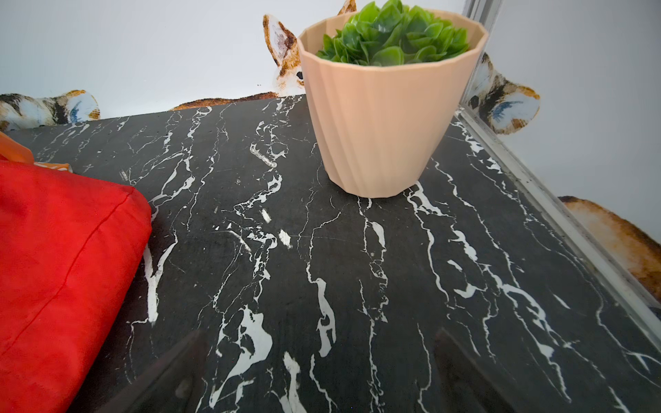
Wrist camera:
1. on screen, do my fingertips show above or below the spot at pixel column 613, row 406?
above
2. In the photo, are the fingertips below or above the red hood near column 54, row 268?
below
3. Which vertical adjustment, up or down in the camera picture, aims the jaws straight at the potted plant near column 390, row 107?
up
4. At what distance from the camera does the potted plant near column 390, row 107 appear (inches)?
6.0
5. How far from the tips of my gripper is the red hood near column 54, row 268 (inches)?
7.4
